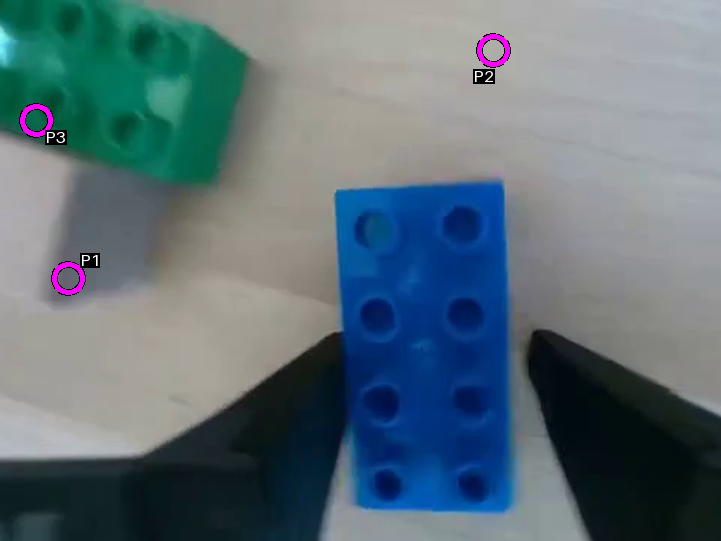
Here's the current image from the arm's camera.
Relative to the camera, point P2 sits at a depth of 4.0 inches.
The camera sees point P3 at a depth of 4.1 inches.
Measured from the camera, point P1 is 4.0 inches away.
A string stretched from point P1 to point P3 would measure 1.3 inches.
